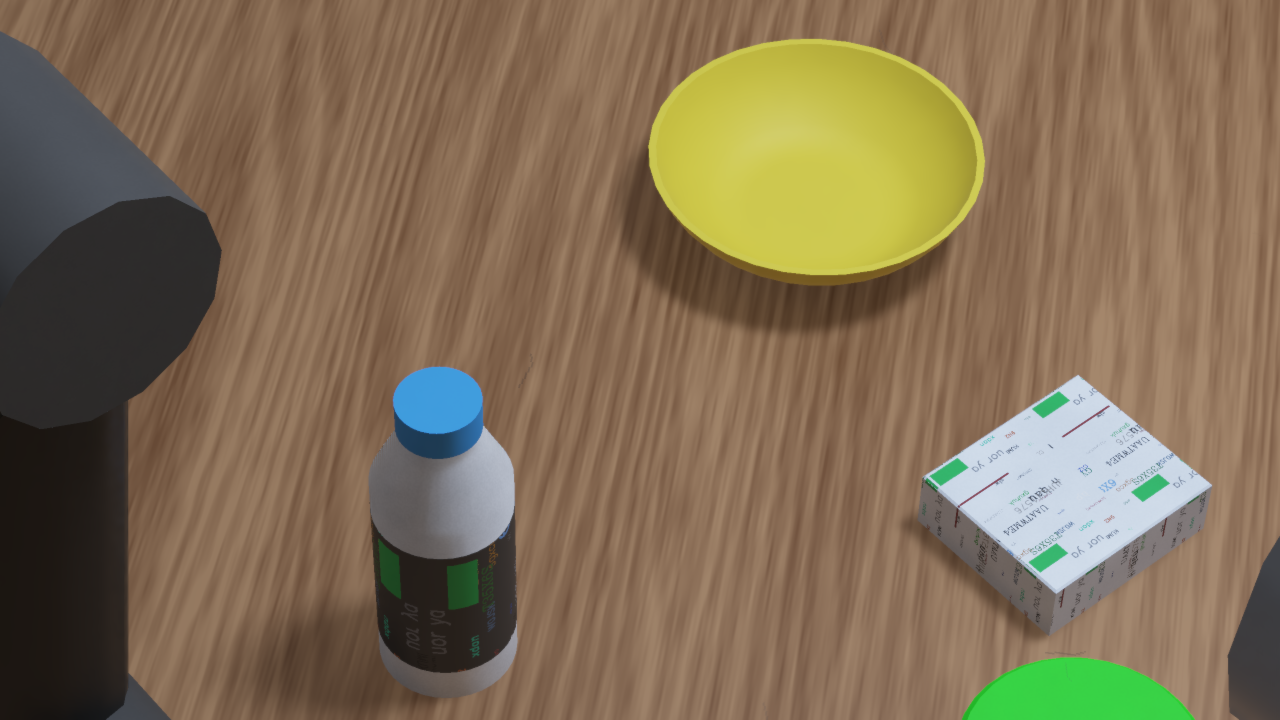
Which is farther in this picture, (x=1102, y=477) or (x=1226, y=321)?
(x=1226, y=321)

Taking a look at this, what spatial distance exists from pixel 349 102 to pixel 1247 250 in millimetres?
375

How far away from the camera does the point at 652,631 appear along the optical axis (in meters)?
1.282

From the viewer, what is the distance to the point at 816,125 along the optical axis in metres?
1.449

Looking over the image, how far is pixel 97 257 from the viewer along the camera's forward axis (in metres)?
0.917

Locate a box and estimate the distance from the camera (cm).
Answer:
(1063, 504), 129.0 cm

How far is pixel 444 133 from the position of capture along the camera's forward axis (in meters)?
1.454

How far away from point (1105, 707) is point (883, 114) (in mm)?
389

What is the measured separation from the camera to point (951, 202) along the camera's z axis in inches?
55.28

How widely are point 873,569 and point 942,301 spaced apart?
5.53 inches

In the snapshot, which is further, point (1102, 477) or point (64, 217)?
point (1102, 477)

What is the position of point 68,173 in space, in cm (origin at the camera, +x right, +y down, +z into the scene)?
(-14.9, -4.9, 91.5)

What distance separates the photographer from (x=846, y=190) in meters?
1.430

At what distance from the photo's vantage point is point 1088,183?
1.440 meters

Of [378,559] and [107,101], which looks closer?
[378,559]

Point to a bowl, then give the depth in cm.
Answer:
(816,160), 144.1 cm

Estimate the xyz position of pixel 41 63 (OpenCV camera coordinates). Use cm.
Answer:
(-16.4, -8.1, 96.3)

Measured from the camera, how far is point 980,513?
4.222 ft

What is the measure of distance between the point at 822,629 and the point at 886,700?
0.127ft
